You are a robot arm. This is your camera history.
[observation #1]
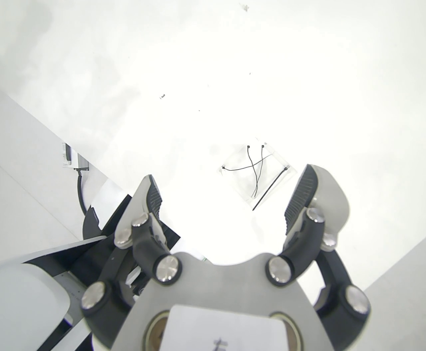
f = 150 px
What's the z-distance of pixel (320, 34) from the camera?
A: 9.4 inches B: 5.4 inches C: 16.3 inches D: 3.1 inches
A
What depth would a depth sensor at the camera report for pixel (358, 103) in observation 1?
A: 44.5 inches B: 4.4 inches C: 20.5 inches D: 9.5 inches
D
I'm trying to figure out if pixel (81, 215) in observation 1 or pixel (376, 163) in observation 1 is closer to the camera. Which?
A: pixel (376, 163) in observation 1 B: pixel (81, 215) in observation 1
A
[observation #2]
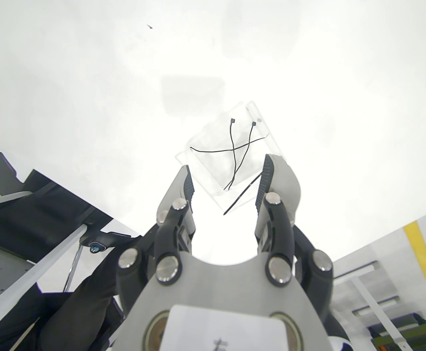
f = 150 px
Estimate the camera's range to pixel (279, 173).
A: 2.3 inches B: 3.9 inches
B
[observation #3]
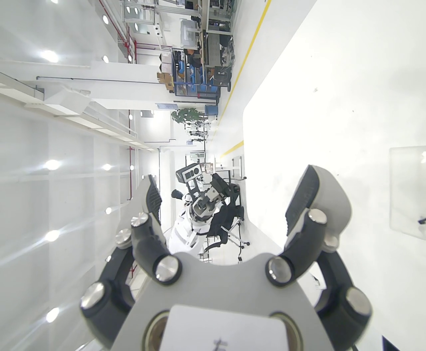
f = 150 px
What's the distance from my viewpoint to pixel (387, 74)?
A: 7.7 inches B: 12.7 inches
A
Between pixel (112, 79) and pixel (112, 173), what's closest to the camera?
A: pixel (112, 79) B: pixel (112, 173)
A
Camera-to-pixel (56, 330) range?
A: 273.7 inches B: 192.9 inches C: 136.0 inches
C
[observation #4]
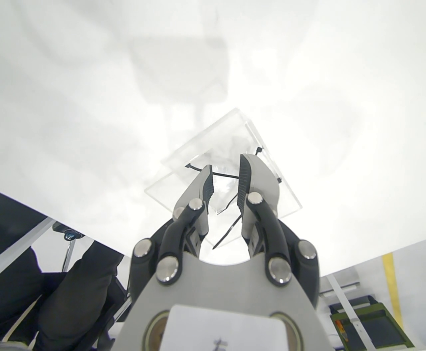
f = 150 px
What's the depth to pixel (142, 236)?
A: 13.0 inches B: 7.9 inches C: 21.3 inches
B
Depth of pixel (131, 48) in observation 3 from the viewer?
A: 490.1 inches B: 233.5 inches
B
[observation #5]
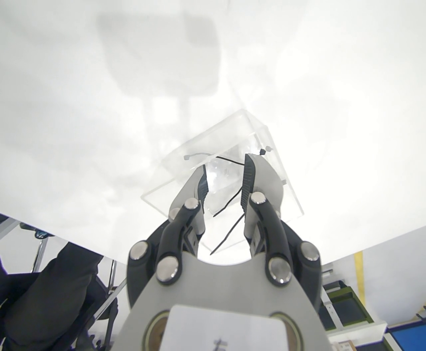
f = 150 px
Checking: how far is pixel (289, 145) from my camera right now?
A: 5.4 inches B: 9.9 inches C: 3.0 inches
A
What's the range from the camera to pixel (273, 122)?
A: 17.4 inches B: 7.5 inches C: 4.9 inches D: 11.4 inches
C
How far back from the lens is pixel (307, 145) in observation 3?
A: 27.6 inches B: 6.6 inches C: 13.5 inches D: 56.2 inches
C
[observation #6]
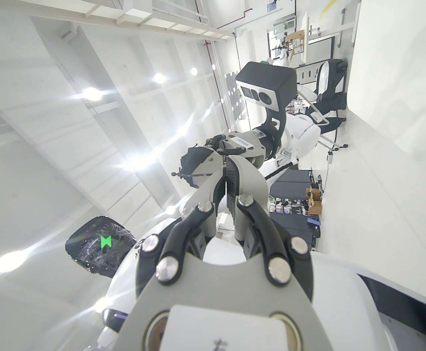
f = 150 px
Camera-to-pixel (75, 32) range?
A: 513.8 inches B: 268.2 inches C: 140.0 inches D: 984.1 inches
C
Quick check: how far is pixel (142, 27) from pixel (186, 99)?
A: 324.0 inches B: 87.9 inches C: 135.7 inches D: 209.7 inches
B
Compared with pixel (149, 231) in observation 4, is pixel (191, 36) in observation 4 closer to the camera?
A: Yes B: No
A
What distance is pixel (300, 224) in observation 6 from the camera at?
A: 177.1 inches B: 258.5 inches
A
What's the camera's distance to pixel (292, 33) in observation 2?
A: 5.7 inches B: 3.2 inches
A
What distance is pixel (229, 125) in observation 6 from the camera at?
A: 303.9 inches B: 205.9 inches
A
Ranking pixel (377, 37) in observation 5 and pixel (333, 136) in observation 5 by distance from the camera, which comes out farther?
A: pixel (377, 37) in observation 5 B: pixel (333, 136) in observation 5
B
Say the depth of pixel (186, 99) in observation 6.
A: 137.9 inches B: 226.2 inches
B
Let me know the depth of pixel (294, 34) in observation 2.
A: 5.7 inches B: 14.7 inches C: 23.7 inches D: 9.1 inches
A
